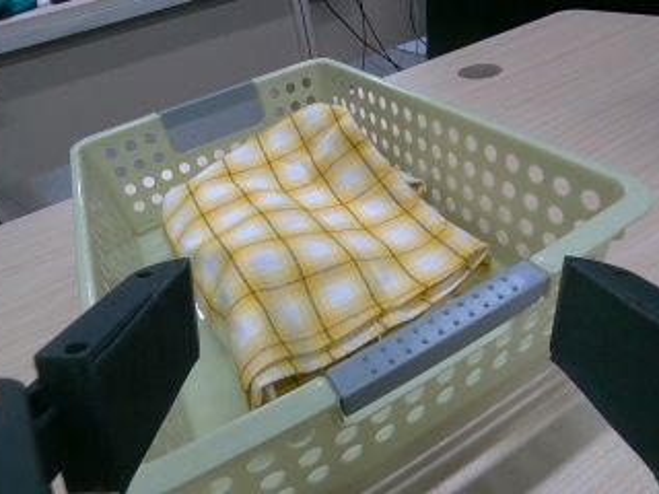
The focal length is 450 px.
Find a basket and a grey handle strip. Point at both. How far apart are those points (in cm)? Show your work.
Basket: pixel (544, 202), depth ≈ 21.5 cm
Grey handle strip: pixel (396, 359), depth ≈ 13.0 cm
Gap in the image plane ≈ 9.8 cm
Depth gap = 21.5 − 13.0 = 8.5 cm
Straight-line distance = √(gap in the image plane² + depth gap²) = √(9.8² + 8.5²) = 13.0 cm
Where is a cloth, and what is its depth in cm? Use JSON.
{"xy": [328, 256], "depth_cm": 24.1}
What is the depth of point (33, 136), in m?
1.367
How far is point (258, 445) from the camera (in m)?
0.118
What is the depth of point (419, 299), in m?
0.239
